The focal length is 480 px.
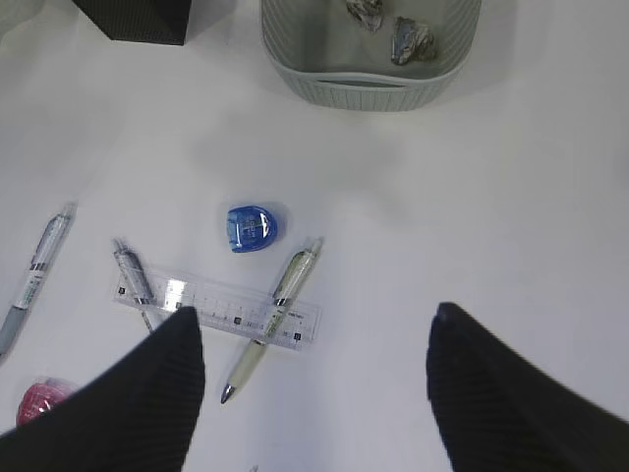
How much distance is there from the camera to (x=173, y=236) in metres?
0.416

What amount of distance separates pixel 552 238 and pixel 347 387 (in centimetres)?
20.2

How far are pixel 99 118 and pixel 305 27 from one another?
0.666 feet

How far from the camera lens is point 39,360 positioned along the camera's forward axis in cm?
41.0

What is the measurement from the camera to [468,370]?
9.3cm

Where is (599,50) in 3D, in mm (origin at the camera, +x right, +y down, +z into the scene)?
(236, -139, 405)

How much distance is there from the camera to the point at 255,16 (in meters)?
0.441

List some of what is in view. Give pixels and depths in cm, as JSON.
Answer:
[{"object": "ruler", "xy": [217, 308], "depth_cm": 39.7}]

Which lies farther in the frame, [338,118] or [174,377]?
[338,118]

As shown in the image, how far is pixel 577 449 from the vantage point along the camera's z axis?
0.063 m

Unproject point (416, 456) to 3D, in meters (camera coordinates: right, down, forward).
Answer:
(0.076, 0.183, 0.371)

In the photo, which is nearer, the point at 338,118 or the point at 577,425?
the point at 577,425

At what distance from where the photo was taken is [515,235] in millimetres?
389

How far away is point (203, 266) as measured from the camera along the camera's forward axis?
16.13 inches

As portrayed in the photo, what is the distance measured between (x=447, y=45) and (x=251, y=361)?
1.002 feet

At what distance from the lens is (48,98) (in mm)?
448

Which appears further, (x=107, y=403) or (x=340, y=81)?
(x=340, y=81)

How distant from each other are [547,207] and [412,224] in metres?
0.108
